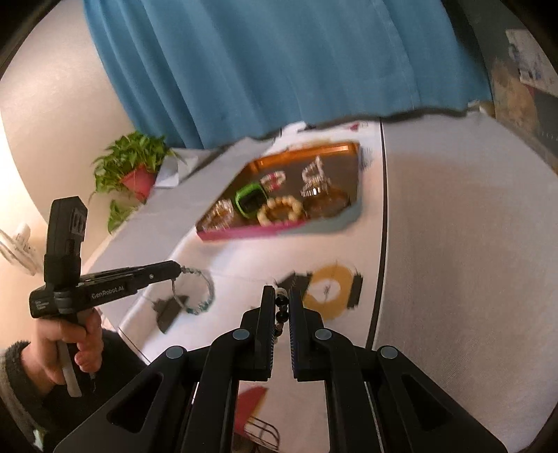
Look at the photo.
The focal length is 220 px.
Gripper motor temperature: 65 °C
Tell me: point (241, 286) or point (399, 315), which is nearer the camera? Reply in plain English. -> It looks like point (399, 315) is nearer.
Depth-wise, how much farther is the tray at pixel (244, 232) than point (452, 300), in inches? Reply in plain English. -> Just about 6.1 inches.
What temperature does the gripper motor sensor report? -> 65 °C
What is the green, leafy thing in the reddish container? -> It is a potted plant.
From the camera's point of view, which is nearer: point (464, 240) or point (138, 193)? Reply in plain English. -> Point (464, 240) is nearer.
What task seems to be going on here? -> Sorting bracelets into a box
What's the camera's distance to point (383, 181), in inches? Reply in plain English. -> That's 10.4 inches.
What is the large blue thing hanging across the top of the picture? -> Curtain
